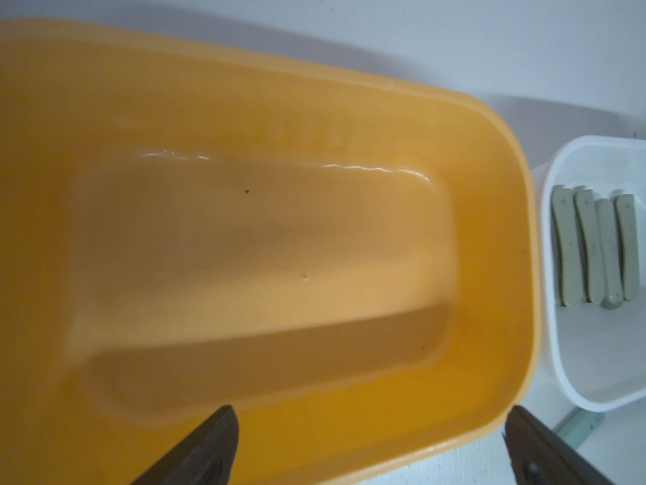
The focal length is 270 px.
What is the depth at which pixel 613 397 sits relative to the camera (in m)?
0.149

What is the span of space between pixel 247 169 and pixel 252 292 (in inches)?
2.73

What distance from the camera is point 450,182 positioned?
0.188 m

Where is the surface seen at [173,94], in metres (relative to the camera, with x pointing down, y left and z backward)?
(-0.058, 0.062, -0.129)

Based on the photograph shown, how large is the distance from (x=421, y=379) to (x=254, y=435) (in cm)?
10.6

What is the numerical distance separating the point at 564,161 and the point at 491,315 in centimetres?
10.2

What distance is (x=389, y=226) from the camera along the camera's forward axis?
190mm

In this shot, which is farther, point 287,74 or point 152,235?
point 152,235

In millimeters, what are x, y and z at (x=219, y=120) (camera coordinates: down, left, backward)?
(-56, 49, -146)

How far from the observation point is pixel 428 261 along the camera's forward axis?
19.3cm

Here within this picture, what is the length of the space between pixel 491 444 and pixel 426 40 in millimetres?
308

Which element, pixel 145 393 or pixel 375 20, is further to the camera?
pixel 375 20

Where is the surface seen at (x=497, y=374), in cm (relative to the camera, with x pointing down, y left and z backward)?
(7.4, -10.4, -14.6)

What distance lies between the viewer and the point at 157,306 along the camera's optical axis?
0.519 ft

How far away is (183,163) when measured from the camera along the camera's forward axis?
16.5cm

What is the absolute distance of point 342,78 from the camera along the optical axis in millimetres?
121

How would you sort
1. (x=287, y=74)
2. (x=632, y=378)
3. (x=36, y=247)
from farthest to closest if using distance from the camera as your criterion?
1. (x=632, y=378)
2. (x=36, y=247)
3. (x=287, y=74)

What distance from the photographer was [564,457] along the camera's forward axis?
0.057 m

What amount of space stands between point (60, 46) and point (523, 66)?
0.999 feet

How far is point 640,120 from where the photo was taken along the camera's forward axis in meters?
0.261

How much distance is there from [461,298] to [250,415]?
15.6 centimetres

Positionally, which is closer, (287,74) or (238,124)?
(287,74)

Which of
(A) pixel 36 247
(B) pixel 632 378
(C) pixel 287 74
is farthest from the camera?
(B) pixel 632 378
